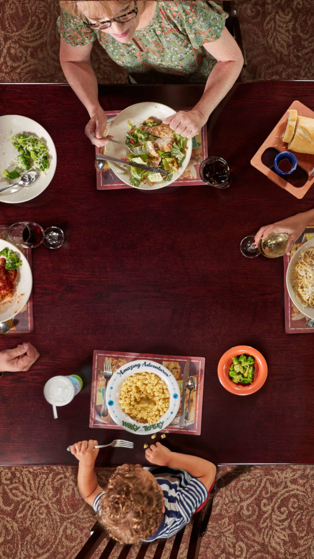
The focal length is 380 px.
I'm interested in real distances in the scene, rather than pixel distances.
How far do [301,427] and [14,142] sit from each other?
5.58ft

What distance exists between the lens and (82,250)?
1.62m

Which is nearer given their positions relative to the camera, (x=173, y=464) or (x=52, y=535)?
(x=173, y=464)

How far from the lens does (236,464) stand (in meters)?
1.56

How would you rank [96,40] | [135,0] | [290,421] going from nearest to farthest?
[135,0], [290,421], [96,40]

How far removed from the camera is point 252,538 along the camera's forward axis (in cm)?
256

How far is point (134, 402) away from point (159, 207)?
2.71 ft

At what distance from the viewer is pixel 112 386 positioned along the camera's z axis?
5.07 ft

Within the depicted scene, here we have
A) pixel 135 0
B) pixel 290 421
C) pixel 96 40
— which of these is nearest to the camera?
pixel 135 0

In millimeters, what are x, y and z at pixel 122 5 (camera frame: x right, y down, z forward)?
(-114, -903, 1242)

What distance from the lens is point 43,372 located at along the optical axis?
1.60 meters

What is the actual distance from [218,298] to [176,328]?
0.22 m

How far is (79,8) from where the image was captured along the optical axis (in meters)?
1.26

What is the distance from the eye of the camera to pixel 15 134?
1.61m

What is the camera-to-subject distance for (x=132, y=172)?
1.55 meters

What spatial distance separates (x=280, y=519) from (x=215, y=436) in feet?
4.99

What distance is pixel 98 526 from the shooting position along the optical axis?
1.75m

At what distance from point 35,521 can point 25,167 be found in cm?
241

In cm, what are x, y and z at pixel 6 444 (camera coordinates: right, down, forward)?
(-64, 70, 159)

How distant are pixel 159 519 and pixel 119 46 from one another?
2.02 metres

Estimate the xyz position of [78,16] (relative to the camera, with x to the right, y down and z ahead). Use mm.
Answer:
(-274, -922, 1318)

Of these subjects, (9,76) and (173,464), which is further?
(9,76)

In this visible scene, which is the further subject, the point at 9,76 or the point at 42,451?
the point at 9,76
